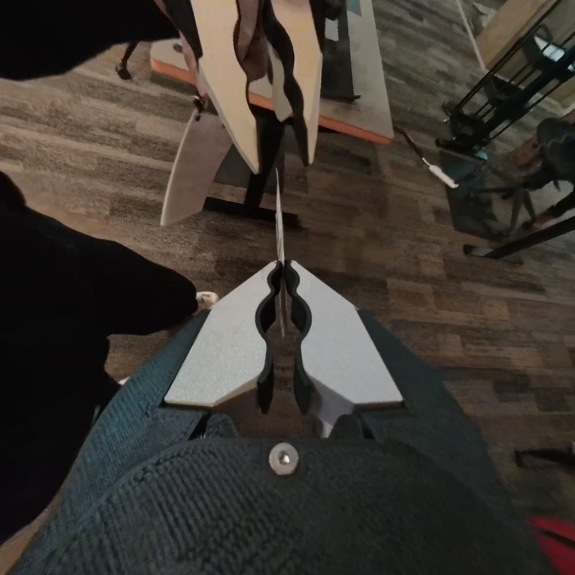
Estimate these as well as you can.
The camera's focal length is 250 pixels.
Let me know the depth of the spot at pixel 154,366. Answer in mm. Roughly 72 millimeters from the viewpoint.
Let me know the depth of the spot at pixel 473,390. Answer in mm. Roughly 1484 millimeters from the viewpoint.
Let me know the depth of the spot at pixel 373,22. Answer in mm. Roughly 1069 millimeters from the viewpoint.
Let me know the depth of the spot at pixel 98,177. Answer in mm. Roughly 1196 millimeters from the viewpoint.
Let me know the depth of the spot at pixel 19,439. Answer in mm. Roughly 222 millimeters from the viewpoint.
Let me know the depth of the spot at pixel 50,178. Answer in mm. Roughly 1127 millimeters from the viewpoint.
